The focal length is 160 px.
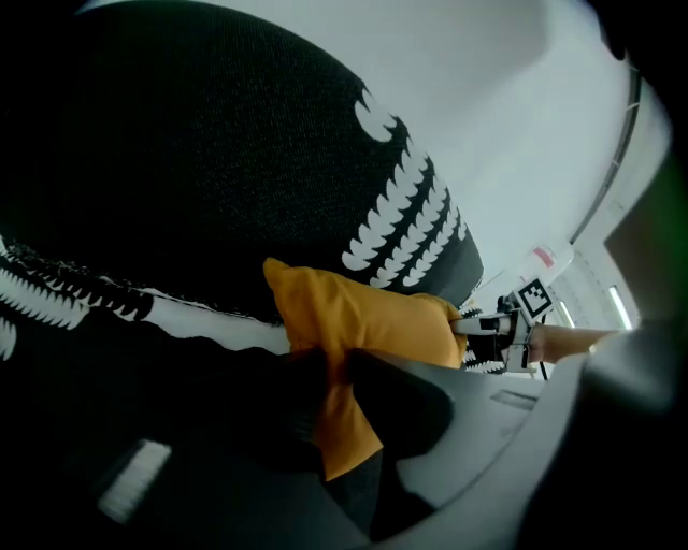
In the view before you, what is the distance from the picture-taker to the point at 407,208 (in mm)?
189

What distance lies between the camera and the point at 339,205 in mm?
155

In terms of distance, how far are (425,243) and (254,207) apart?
23.8 centimetres

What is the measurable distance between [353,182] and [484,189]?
0.361 m

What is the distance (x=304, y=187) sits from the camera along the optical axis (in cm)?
13.2

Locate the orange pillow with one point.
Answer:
(366,317)

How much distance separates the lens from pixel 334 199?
15.0cm

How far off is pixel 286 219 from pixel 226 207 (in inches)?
2.15

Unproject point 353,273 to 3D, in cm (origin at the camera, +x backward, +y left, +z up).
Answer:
(-21.8, -1.4, 0.0)

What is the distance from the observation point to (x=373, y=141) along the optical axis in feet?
0.420

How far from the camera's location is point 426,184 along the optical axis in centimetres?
17.9

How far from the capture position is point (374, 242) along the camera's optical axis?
0.657ft

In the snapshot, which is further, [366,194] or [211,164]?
[366,194]

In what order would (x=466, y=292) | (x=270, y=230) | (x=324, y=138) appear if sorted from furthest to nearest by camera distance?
1. (x=466, y=292)
2. (x=270, y=230)
3. (x=324, y=138)

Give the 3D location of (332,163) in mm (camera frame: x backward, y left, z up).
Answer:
(-129, 9, 98)

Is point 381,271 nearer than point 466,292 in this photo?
Yes

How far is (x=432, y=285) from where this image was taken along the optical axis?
1.115 ft

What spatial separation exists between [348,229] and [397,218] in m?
0.067
